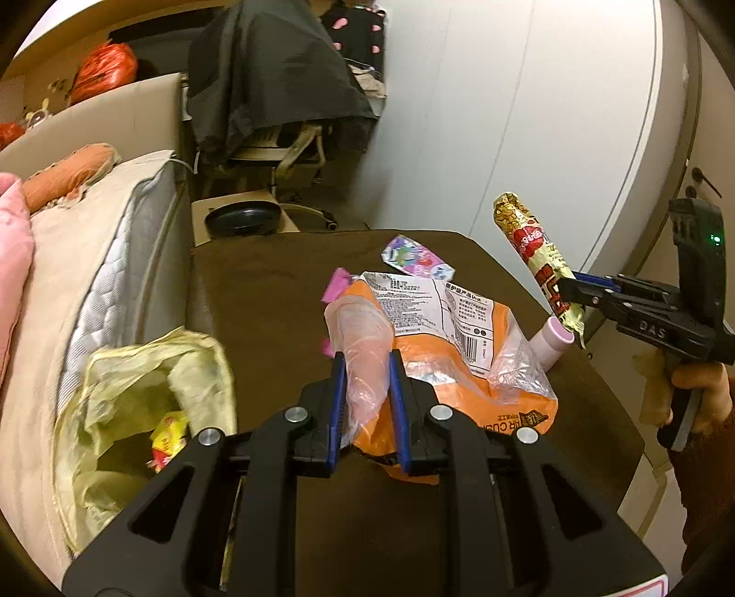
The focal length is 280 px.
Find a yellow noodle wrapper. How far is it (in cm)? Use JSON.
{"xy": [533, 247], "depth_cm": 19.3}
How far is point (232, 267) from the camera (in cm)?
35.0
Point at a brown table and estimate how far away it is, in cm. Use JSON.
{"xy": [258, 294], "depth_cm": 32.6}
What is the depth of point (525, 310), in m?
0.445
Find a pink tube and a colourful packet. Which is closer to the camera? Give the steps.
Pink tube: pixel (551, 340), depth ≈ 30.9 cm
Colourful packet: pixel (416, 261), depth ≈ 43.3 cm
Comparison: 30.9 < 43.3
Closer: pink tube
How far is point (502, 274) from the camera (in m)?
0.522
